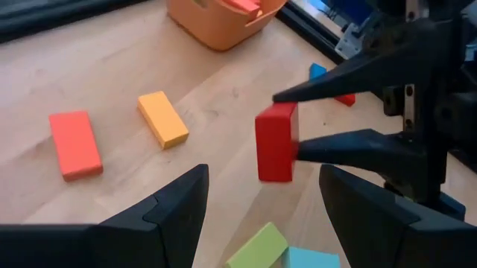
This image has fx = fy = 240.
Query: The orange block located at column 162, row 118 width?
A. 0.03 metres B. 0.02 metres
Result: A.
Query: Find the real distance, not the image one, between the orange block located at column 162, row 118 and the red-orange block located at column 74, row 144.
A. 0.04 metres B. 0.08 metres
Result: B.
Query: Figure out the length of the orange block located at column 162, row 118.
A. 0.09 metres B. 0.13 metres C. 0.06 metres
Result: C.
Query: Can you tell how far the red-orange block located at column 74, row 144 is from the camera?
A. 0.20 metres B. 0.12 metres
Result: A.
